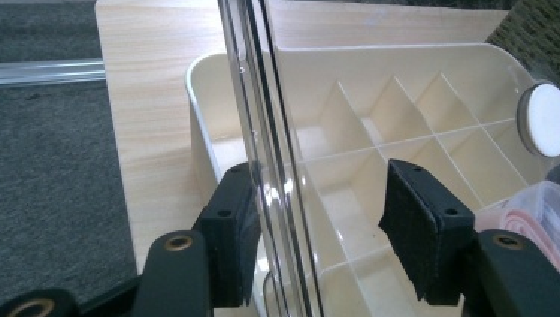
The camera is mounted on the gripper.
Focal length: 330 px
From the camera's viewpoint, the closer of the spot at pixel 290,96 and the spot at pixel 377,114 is the spot at pixel 290,96.
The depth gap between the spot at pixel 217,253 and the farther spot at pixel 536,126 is 16.9 cm.
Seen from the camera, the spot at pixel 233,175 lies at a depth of 9.2 cm.
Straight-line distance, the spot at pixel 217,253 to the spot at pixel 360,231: 18.0 cm.
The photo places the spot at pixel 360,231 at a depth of 23.4 cm.
